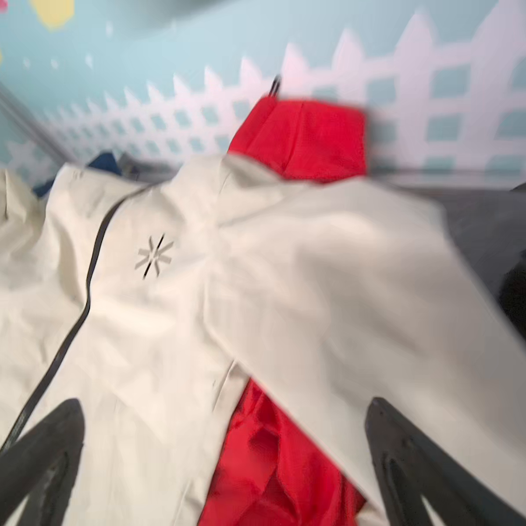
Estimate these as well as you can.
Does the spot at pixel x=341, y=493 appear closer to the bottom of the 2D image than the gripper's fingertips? Yes.
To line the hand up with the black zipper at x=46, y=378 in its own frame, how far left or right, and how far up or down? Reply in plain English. To line the gripper up with the black zipper at x=46, y=378 in its own frame, it should move 221 millimetres left and 199 millimetres down.
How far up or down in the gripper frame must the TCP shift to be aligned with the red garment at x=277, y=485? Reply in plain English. From the hand camera's perspective, the red garment at x=277, y=485 is offset from the gripper centerline by 142 millimetres down.
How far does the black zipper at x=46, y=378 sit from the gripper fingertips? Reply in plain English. The distance from the fingertips to the black zipper at x=46, y=378 is 355 millimetres.
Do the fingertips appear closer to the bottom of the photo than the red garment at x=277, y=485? No.
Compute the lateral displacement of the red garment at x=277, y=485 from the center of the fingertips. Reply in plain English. The left/right gap between the gripper fingers and the red garment at x=277, y=485 measures 36 millimetres right.
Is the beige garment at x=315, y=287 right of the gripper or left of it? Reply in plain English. Measured against the claw, the beige garment at x=315, y=287 lies right.
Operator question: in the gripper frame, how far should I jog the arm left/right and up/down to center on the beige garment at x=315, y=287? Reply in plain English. To line the gripper up with the beige garment at x=315, y=287 in its own frame, it should move 62 millimetres right and 24 millimetres down.
